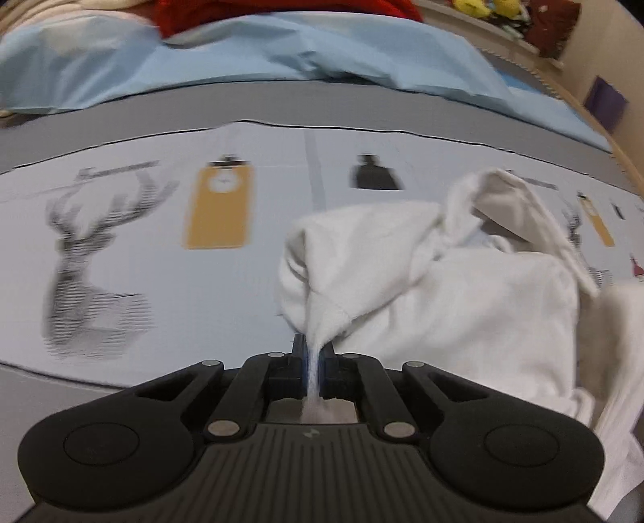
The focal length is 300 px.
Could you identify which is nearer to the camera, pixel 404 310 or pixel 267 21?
pixel 404 310

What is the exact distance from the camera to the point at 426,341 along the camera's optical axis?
0.16 metres

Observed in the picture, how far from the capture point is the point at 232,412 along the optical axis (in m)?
0.07

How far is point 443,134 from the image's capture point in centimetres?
37.8

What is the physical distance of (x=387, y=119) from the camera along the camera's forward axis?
15.00 inches

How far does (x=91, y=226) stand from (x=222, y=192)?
146 millimetres

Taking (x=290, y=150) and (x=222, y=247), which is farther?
(x=290, y=150)

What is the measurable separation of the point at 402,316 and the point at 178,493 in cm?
14.8

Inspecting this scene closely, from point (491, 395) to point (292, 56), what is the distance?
53.1cm

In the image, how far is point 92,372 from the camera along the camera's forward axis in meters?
0.17

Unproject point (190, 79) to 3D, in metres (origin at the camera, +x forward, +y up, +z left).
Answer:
(0.404, 0.323, 0.212)

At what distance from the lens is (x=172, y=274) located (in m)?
0.23

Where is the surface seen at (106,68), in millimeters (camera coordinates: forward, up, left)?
(364, 376, 390)

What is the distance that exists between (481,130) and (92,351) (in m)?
0.59

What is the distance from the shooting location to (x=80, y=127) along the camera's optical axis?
1.141 feet

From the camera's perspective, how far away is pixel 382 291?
0.533 ft

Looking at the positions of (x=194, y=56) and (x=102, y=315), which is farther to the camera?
(x=194, y=56)

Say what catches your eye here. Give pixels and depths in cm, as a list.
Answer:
- light blue sheet (282,56): 41.8 cm
- pale printed mat (161,250): 23.8 cm
- small white garment (463,298): 16.7 cm
